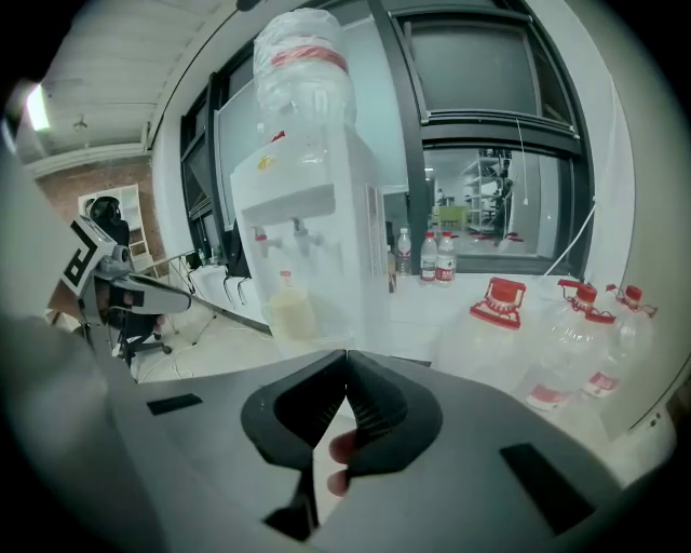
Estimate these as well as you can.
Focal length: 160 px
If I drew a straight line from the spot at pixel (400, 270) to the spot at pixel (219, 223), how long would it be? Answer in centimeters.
Around 165.1 centimeters.
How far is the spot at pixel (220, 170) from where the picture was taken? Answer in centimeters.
Somewhere near 119.0 centimeters.
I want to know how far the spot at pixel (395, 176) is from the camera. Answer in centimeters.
I'd say 71.9 centimeters.
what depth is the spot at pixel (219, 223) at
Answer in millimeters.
Roughly 1319 millimeters from the viewpoint.
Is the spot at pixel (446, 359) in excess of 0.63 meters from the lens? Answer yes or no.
No
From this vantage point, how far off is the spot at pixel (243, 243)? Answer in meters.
0.360 meters, roughly.
